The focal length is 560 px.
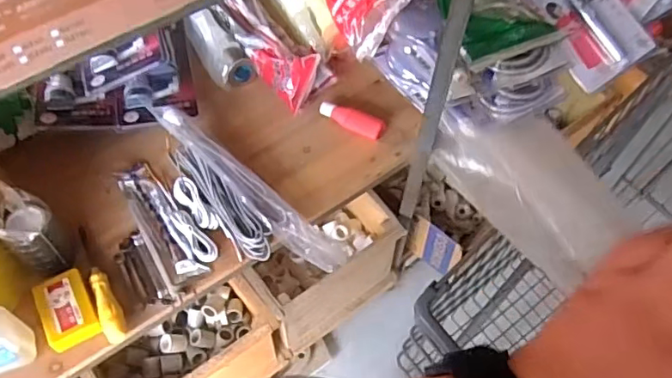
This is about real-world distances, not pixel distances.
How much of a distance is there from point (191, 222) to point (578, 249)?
67.2 centimetres

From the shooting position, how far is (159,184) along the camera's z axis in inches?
35.00

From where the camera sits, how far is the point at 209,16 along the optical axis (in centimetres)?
102.4

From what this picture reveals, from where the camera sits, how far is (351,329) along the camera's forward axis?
52.75 inches

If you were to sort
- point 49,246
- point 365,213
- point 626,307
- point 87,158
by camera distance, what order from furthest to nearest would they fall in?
point 365,213 > point 87,158 > point 49,246 > point 626,307

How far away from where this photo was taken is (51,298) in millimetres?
748

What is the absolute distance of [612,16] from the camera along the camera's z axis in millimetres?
1043

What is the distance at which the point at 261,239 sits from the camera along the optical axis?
81.1cm

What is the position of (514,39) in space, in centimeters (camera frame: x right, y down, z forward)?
(28.6, -23.9, 90.4)

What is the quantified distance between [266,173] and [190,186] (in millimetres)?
128

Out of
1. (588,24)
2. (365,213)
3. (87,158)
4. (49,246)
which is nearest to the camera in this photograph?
(49,246)

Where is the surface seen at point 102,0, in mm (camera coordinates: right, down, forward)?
(-151, -122, 366)

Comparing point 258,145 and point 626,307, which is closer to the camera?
point 626,307

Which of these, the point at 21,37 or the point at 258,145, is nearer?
the point at 21,37

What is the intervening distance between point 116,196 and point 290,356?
1.727ft

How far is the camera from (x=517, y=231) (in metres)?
0.260

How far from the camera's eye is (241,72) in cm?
101.0

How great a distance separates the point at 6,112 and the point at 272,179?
42.6cm

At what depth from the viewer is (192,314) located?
1.081 m

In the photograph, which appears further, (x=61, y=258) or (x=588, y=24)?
(x=588, y=24)

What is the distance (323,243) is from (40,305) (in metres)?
0.390

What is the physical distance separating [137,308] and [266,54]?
473 mm

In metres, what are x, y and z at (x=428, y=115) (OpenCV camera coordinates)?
(0.140, -0.111, 0.853)
